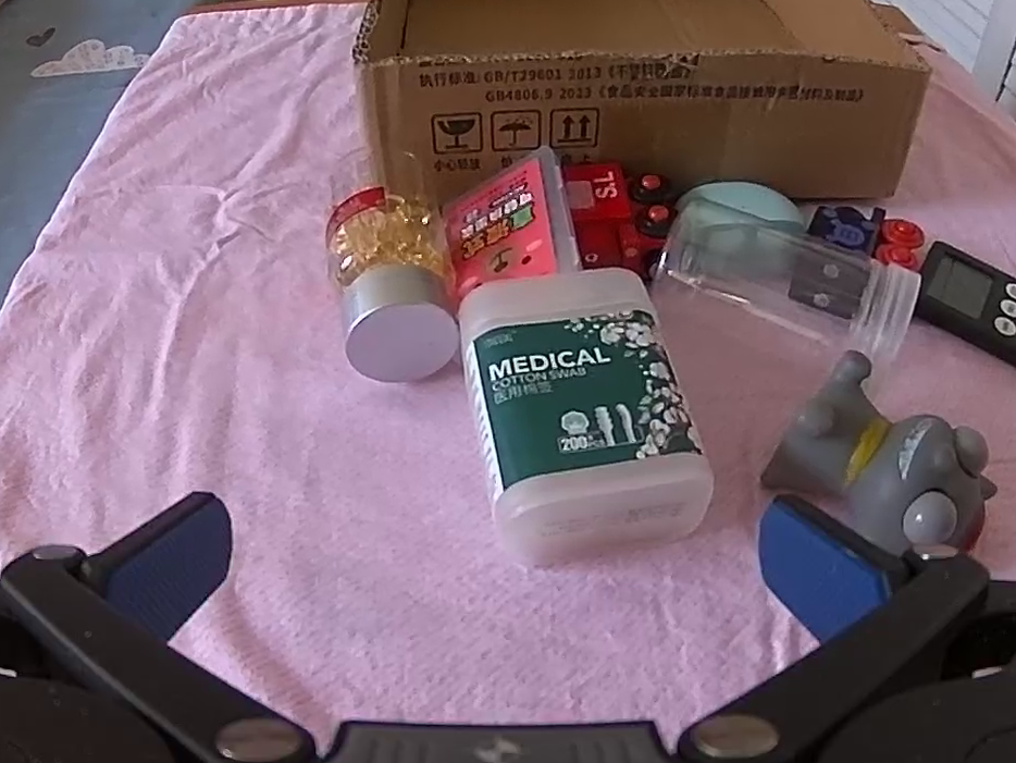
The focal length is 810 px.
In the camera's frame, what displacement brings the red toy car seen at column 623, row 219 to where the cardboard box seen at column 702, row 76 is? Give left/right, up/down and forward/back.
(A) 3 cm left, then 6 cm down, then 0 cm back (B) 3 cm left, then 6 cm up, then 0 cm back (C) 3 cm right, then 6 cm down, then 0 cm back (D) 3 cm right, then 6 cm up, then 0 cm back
(D)
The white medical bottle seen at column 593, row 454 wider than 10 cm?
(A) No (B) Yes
(A)
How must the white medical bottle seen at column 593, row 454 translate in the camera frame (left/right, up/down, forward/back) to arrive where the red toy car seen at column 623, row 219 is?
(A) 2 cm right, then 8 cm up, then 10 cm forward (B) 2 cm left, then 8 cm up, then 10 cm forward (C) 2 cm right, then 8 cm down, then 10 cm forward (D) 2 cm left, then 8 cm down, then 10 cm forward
(A)
